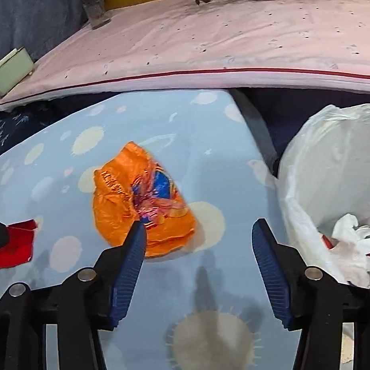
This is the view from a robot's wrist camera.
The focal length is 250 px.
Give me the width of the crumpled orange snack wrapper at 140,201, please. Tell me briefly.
9cm, roughly.
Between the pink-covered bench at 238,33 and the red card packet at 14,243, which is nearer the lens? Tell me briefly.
The red card packet.
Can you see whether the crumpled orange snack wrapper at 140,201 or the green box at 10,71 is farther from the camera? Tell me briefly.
That's the green box.
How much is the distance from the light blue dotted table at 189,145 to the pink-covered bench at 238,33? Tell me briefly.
~27cm
